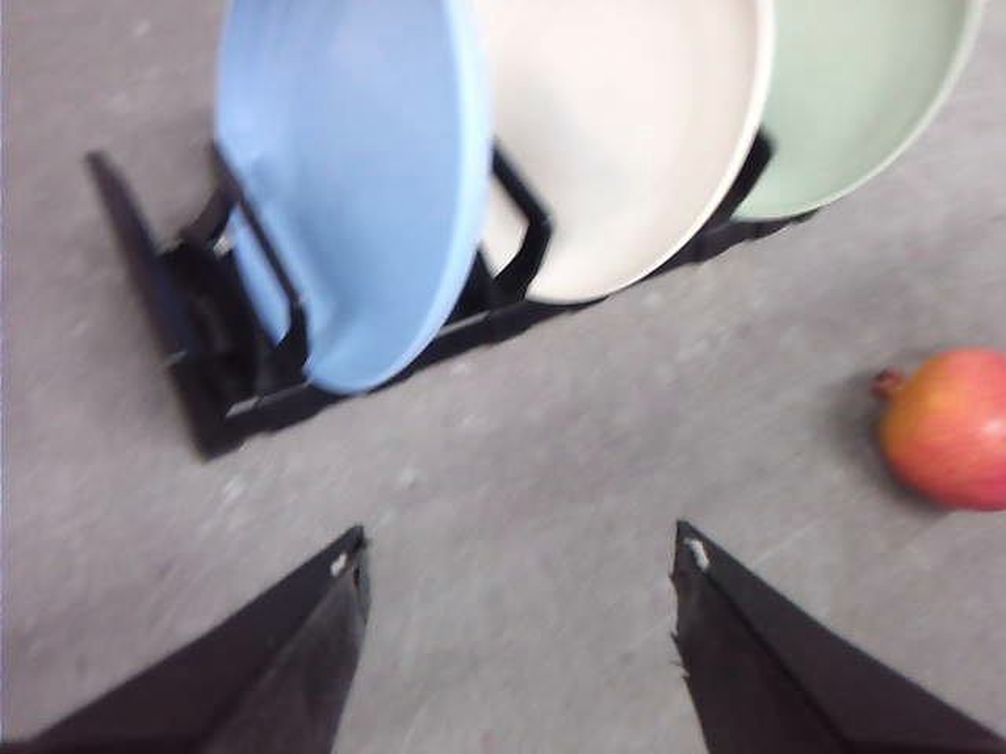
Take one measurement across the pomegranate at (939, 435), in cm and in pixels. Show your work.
Physical size ≈ 7.4 cm
Edge pixels: (939, 354), (939, 501)
Size in pixels = 501 − 354 = 147 px
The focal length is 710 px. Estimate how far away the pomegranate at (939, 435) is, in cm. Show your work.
Distance = focal length × physical size / size in pixels = 710 × 7.4 / 147 = 35.7 cm
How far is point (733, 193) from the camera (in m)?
0.43
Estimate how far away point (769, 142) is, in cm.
40.4
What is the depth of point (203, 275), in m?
0.36
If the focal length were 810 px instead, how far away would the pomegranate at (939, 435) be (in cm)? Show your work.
Distance = focal length × physical size / size in pixels = 810 × 7.4 / 147 = 40.8 cm
